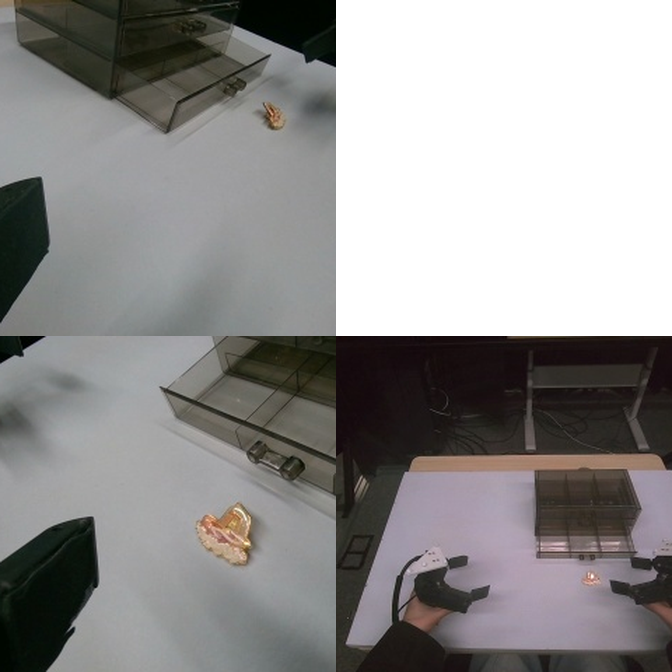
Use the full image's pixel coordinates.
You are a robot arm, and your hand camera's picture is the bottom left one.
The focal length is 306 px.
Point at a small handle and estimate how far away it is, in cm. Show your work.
Pixel: (275, 461)
Endpoints: (251, 448), (300, 473)
Size in pixels = √((300 − 251)² + (473 − 448)²) = 55 px
Physical size ≈ 3.3 cm
Depth = focal length × physical size ÷ size in pixels = 306 × 3.3 ÷ 55 = 18.4 cm
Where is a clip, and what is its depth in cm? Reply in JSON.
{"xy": [227, 532], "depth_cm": 16.9}
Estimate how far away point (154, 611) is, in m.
0.162
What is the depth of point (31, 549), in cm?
6.3
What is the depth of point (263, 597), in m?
0.150
